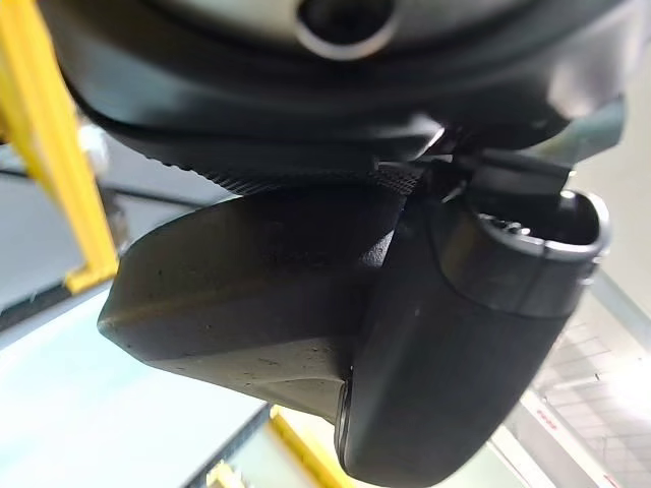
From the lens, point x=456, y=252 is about 2.4 inches away.
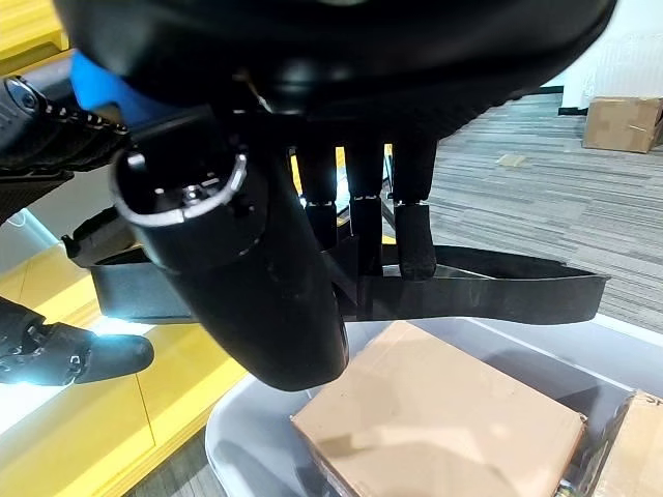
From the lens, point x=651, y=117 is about 44.9 inches away.
